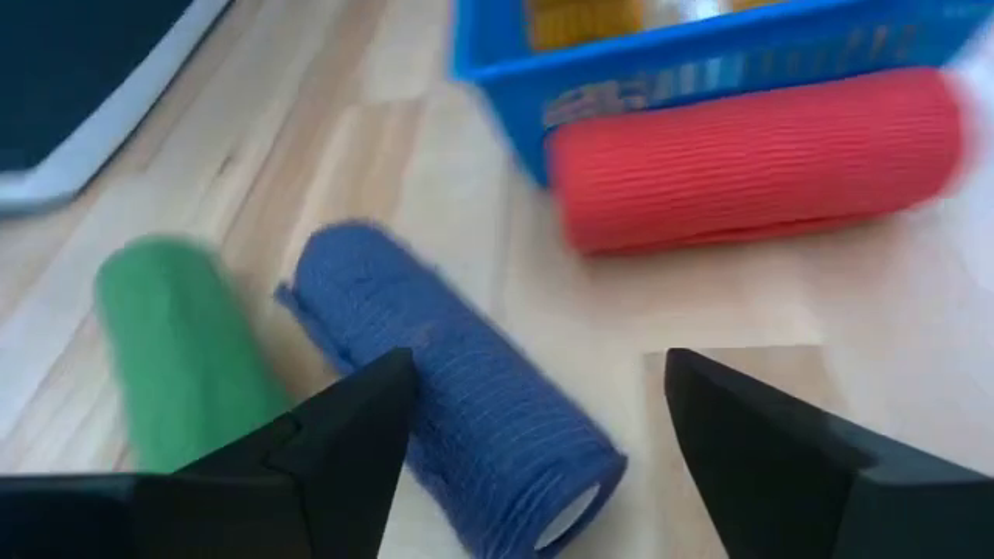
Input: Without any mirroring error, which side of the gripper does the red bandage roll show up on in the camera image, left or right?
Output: right
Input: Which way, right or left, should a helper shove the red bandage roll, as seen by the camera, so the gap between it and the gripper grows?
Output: right
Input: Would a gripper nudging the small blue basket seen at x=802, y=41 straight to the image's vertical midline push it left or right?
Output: left
